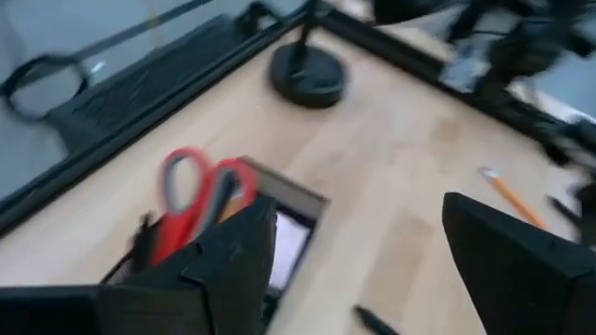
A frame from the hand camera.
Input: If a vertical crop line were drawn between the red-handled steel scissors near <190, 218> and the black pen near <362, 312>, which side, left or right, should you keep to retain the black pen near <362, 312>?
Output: right
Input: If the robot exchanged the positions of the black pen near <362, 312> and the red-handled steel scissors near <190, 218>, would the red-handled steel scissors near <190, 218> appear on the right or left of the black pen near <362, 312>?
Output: right
